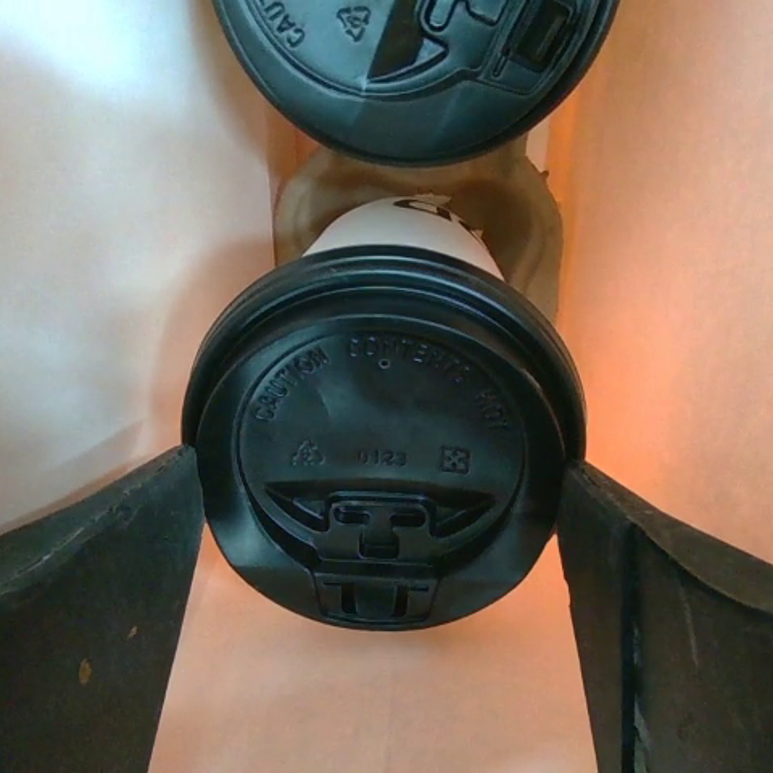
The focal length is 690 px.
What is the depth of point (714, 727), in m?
0.070
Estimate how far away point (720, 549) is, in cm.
9.2
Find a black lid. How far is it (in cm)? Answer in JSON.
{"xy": [411, 81], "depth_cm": 16.5}
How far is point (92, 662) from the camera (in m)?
0.096
